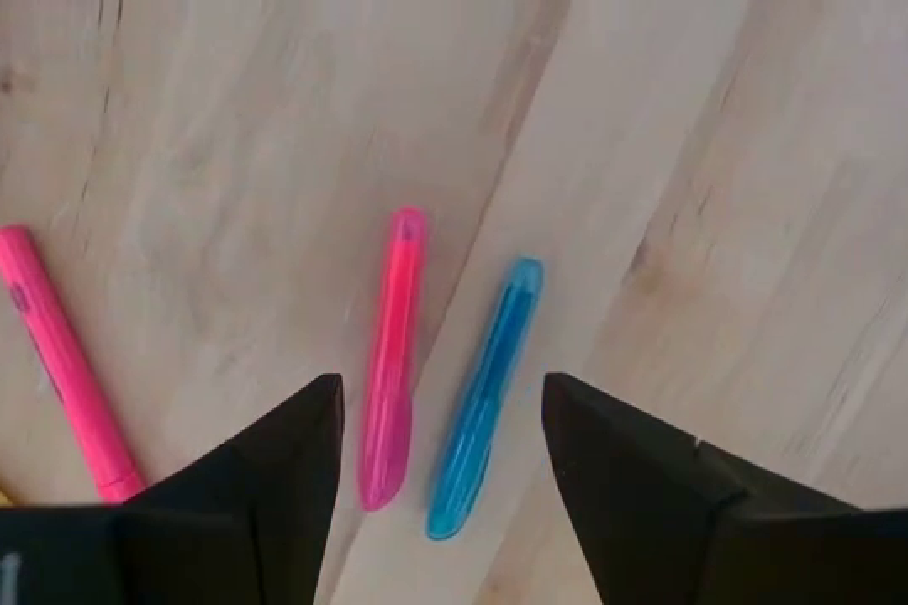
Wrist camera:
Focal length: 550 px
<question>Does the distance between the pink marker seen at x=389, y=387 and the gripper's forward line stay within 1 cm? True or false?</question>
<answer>False</answer>
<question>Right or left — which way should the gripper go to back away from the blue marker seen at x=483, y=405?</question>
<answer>left</answer>
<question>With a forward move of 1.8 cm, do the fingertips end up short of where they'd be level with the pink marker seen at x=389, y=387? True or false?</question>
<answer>True</answer>
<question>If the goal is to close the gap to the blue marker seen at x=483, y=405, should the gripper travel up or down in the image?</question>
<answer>down</answer>
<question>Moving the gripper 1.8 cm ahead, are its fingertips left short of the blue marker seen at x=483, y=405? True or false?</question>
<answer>True</answer>
